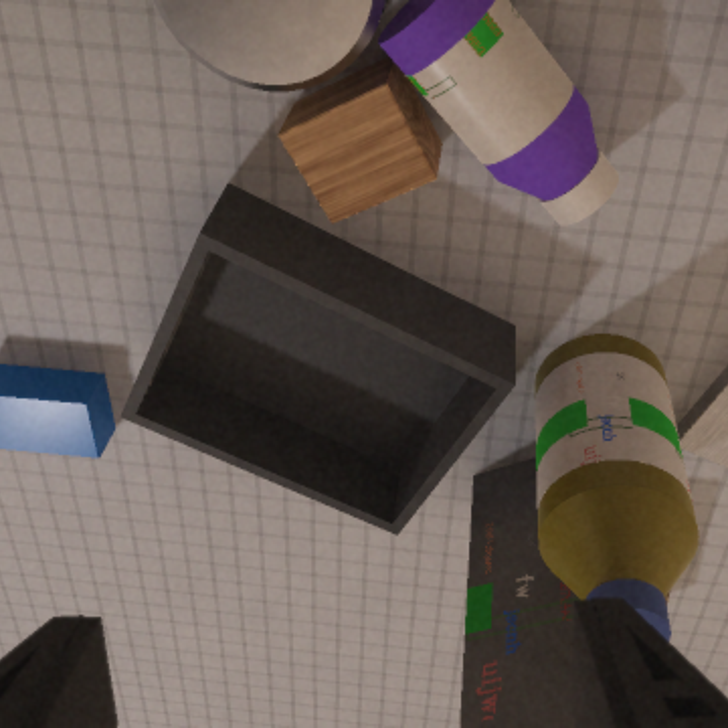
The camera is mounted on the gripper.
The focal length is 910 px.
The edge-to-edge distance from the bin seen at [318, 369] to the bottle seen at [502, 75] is 6.6 cm.
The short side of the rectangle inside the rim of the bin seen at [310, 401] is 10.0 cm.
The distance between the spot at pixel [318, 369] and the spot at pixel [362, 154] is 13.3 cm.
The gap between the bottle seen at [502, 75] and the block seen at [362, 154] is 0.5 cm.
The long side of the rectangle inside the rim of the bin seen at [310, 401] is 13.4 cm.
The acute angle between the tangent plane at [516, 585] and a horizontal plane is 90 degrees.
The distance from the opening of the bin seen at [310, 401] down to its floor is 3.9 cm.
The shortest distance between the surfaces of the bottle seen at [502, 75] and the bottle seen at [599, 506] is 7.5 cm.
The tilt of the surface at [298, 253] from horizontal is 90 degrees.
